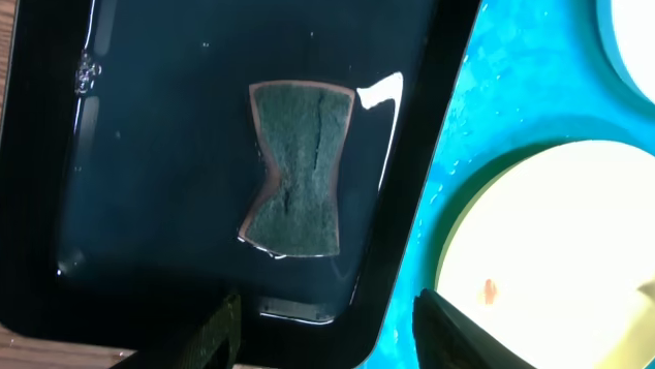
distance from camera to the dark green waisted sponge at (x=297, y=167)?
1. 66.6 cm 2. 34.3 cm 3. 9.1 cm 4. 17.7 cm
4. 17.7 cm
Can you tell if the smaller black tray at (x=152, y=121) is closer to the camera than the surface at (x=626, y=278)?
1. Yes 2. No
1. Yes
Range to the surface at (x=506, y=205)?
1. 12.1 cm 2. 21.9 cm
2. 21.9 cm
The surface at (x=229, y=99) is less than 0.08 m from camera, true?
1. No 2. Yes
1. No
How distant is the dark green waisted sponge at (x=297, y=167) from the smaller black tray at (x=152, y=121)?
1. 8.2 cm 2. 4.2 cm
1. 8.2 cm
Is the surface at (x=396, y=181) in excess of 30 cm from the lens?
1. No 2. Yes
1. No
